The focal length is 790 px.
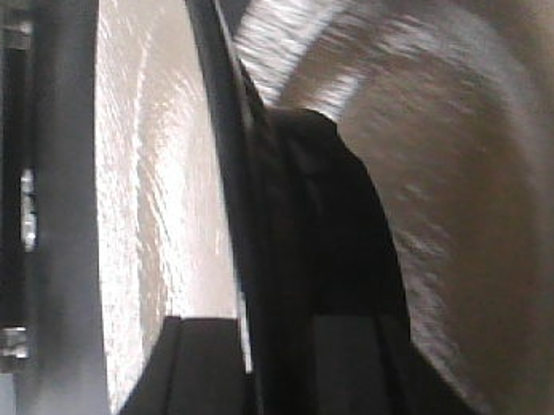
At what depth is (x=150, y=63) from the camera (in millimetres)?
229

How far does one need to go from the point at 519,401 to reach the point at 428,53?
0.329 feet

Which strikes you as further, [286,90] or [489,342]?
[286,90]

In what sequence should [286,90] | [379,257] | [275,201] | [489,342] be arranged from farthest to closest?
[286,90] > [489,342] > [379,257] > [275,201]

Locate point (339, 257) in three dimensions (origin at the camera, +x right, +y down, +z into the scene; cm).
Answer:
(1.4, 1.1, 17.3)

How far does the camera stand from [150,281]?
0.261 m

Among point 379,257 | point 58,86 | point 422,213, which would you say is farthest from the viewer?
point 58,86

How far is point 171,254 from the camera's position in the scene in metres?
0.247

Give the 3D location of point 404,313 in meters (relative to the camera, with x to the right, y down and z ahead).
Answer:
(0.029, 0.024, 0.179)

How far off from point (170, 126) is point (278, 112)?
0.043 meters

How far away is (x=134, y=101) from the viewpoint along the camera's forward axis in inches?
9.69

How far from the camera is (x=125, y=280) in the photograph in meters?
0.275

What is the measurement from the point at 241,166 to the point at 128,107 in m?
0.146

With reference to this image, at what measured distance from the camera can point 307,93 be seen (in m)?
0.284

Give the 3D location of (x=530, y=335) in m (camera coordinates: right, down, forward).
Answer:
(0.063, 0.032, 0.199)

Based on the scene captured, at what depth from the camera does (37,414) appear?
2.765ft

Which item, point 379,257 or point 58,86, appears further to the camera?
point 58,86

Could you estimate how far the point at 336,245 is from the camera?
174 millimetres

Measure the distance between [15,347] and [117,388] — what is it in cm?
65.2

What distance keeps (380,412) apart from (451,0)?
152 millimetres

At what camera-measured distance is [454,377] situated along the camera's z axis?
226 millimetres

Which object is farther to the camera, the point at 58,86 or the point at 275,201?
the point at 58,86

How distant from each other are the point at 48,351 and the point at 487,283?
0.681m
